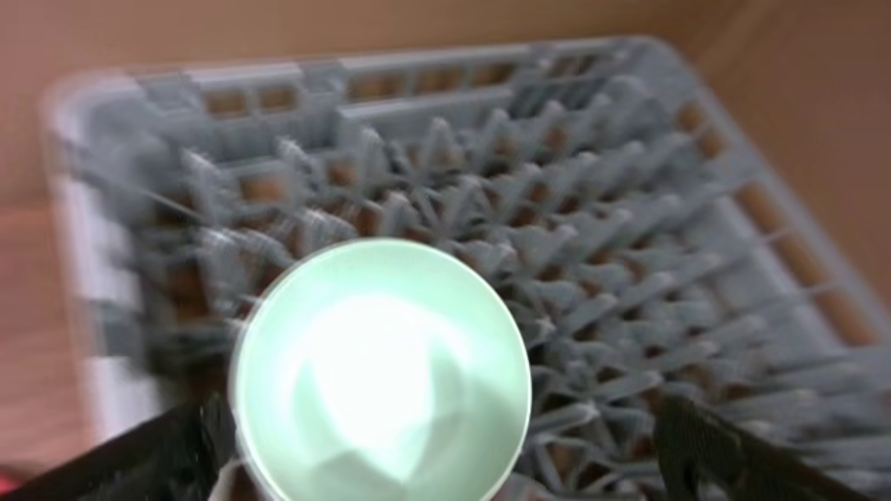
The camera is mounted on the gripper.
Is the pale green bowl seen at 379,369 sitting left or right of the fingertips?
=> Left
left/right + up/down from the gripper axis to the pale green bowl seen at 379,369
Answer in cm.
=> Left 3.3 cm / down 8.3 cm
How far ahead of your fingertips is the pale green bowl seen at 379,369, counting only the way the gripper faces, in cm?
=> 11.5 cm
